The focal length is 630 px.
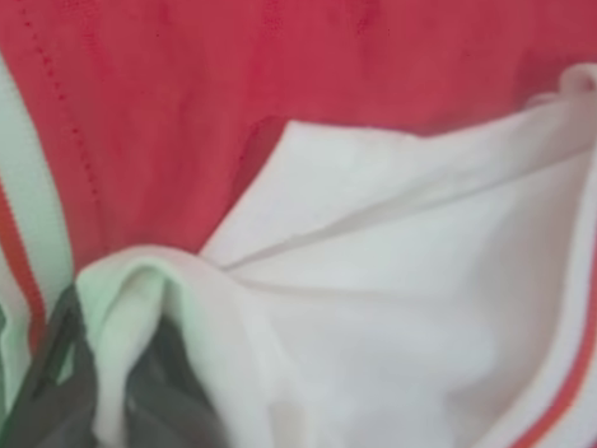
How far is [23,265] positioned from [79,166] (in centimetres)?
1.7

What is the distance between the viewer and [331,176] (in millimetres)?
112

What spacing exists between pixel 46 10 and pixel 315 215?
0.056 metres

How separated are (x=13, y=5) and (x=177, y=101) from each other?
0.096 ft

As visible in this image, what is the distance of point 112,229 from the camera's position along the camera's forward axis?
3.68 inches

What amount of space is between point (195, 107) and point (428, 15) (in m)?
0.049

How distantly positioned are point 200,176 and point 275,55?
0.98 inches

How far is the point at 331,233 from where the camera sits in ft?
0.380

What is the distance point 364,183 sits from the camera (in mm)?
116

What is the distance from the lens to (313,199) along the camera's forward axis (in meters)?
0.111

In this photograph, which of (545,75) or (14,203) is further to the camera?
(545,75)

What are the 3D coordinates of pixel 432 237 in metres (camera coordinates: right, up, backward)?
(0.023, -0.002, -0.122)

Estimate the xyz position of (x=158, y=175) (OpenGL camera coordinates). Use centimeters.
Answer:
(-2.2, 0.8, -9.7)

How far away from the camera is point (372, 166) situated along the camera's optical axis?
0.380 feet

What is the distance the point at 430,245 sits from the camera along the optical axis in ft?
0.401

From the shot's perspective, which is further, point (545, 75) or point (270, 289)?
point (545, 75)

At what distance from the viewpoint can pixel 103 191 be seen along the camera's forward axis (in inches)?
3.64

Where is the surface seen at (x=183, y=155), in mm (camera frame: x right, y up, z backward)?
(-18, 11, -99)

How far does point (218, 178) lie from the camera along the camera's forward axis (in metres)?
0.102

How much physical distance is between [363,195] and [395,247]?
1.1 centimetres
